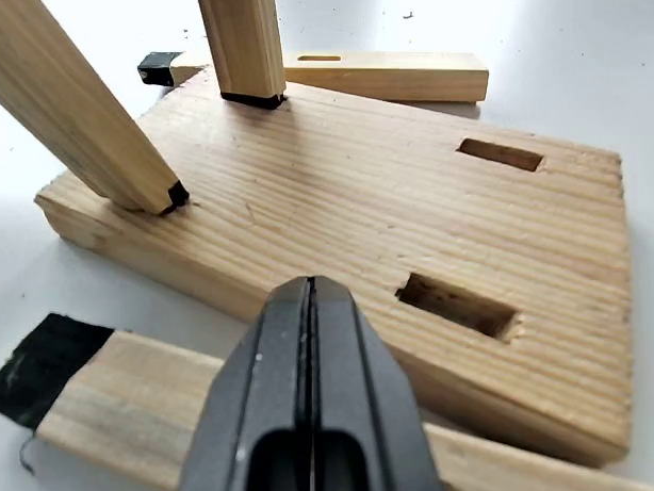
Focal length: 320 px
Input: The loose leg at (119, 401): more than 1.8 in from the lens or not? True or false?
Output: true
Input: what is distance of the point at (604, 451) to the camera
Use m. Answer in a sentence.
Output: From where the picture was taken, the point at (604, 451) is about 0.079 m away.
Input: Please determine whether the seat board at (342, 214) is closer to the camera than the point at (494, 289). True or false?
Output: false
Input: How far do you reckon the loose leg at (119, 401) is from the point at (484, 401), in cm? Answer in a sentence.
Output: distance from the loose leg at (119, 401) to the point at (484, 401) is roughly 10.5 cm
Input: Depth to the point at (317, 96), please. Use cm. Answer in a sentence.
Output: From the lens, the point at (317, 96) is about 18.9 cm away.
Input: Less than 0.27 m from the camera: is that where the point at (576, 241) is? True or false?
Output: true
